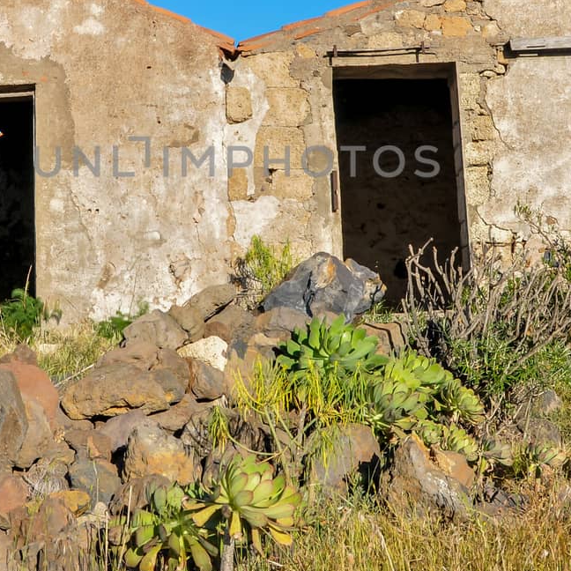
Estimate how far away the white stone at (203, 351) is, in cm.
625.0
